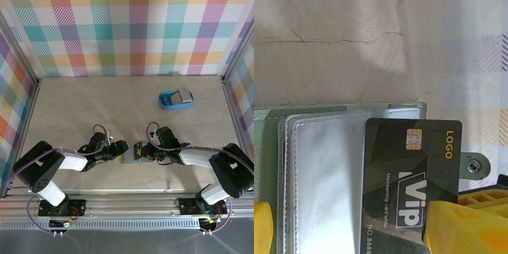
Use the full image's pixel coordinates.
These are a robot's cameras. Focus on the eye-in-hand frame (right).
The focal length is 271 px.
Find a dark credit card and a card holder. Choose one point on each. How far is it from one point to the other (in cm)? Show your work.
Dark credit card: pixel (405, 169), depth ≈ 14.1 cm
Card holder: pixel (256, 133), depth ≈ 9.1 cm
Offset across the image ≈ 6.5 cm
Depth offset = 14.1 - 9.1 = 5.0 cm
Straight-line distance = √(offset across the image² + depth offset²) = √(6.5² + 5.0²) = 8.2 cm
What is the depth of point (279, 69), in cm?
10.6
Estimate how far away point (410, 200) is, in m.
0.142
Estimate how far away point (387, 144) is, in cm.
14.1
